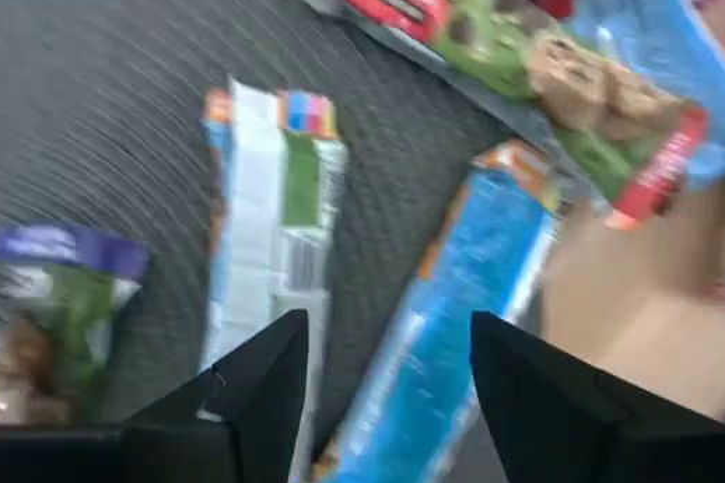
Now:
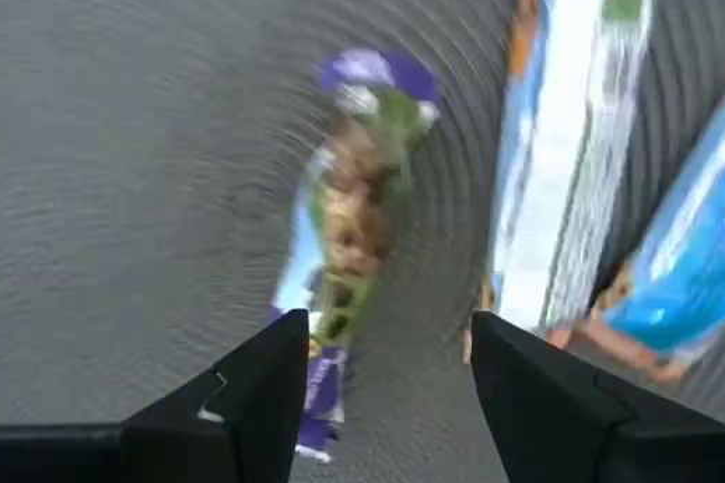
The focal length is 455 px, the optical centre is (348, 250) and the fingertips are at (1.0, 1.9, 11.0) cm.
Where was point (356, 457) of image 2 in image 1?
out of view
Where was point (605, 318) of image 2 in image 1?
out of view
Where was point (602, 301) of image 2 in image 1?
[313, 473]
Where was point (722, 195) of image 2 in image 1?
[413, 367]
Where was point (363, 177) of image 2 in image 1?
[27, 367]
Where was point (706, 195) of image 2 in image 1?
[397, 370]
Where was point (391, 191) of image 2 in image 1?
[71, 378]
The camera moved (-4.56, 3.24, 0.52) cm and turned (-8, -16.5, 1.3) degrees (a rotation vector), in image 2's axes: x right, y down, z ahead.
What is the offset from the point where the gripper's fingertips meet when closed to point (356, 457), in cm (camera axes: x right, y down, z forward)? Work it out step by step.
Match in image 1: out of view, so can't triangulate
Depth ≈ 17.8 cm
Right of the camera = (x - centre x) · depth / focal length = (356 - 348) · 17.8 / 455 = 0.3 cm
Down from the camera = (y - centre y) · depth / focal length = (457 - 250) · 17.8 / 455 = 8.1 cm
From the fingertips = (right, down, depth) - fingertips = (0.3, 8.1, 17.8) - (1.0, 1.9, 11.0) = (-0.7, 6.2, 6.8) cm
Between the fingers? no
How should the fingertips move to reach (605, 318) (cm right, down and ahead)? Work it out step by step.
Match in image 1: out of view, so can't triangulate
Depth ≈ 13.6 cm
Right of the camera = (x - centre x) · depth / focal length = (605 - 348) · 13.6 / 455 = 7.7 cm
Down from the camera = (y - centre y) · depth / focal length = (318 - 250) · 13.6 / 455 = 2.0 cm
From the fingertips = (right, down, depth) - fingertips = (7.7, 2.0, 13.6) - (1.0, 1.9, 11.0) = (6.7, 0.1, 2.6) cm
Between the fingers? no
